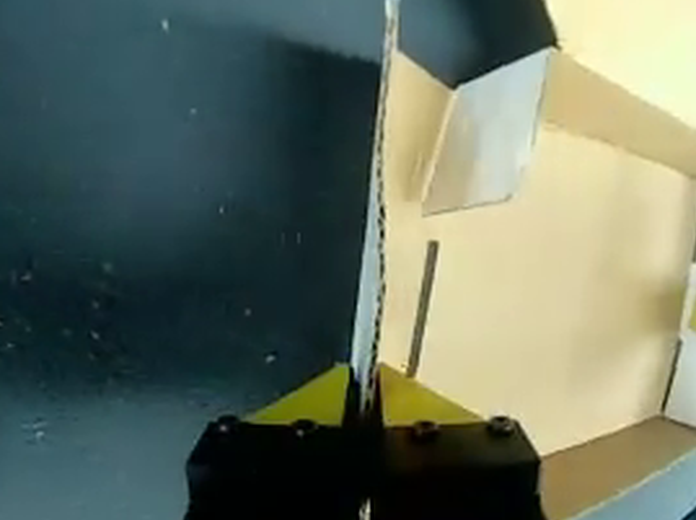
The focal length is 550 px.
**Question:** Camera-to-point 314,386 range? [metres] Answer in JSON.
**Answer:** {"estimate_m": 0.106}

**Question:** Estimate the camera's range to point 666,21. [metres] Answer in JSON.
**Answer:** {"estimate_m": 0.153}

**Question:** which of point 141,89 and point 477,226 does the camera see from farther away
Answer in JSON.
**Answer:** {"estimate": "point 477,226"}

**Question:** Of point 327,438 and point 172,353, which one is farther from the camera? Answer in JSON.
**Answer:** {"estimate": "point 172,353"}

